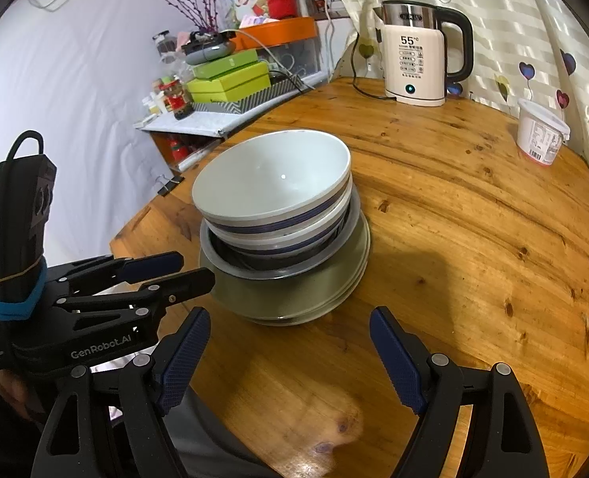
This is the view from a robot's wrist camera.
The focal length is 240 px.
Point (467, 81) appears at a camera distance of 15.5 in.
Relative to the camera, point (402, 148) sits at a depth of 12.3 in.
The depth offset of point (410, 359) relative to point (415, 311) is -4.0 in.
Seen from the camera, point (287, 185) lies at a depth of 7.9 in.
